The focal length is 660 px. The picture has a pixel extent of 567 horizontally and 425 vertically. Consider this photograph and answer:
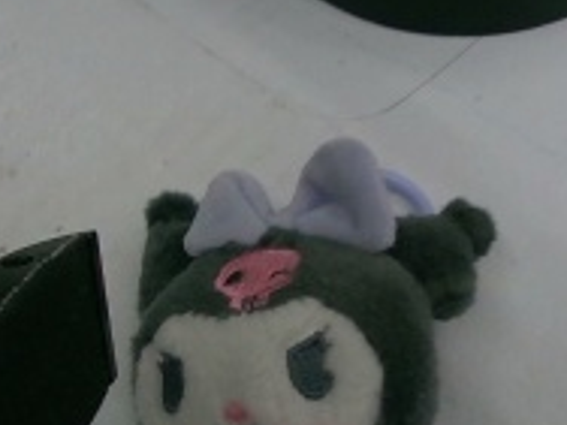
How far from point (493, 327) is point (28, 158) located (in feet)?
0.521

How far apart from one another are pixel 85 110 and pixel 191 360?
13.8 cm

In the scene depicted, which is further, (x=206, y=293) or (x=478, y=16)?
(x=478, y=16)

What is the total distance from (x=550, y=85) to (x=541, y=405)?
0.108 meters

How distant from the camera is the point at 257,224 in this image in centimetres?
14.4

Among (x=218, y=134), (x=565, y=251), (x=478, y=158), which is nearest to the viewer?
(x=565, y=251)

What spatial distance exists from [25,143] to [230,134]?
71 millimetres

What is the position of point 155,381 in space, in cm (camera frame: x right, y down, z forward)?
(-2.4, 3.2, 12.8)

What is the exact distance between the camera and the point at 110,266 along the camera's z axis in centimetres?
19.7

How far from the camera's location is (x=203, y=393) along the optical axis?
0.120 meters

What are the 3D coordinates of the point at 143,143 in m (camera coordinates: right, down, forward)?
(-0.046, -0.023, 0.223)

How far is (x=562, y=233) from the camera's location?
17.9 centimetres

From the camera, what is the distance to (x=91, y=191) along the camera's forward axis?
21.4cm

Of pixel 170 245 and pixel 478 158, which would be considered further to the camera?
pixel 478 158

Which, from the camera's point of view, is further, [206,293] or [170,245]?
[170,245]

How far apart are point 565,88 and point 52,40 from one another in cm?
18.8

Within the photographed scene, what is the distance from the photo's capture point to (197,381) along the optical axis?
0.122 meters

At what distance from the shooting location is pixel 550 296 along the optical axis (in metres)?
0.169

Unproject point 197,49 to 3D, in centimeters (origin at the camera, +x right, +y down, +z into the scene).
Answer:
(-3.1, -5.9, 24.4)

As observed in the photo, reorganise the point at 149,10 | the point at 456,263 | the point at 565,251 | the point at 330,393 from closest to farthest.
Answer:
the point at 330,393, the point at 456,263, the point at 565,251, the point at 149,10

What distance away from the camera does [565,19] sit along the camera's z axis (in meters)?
0.225

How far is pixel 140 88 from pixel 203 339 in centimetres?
13.6

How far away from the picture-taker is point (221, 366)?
0.393ft
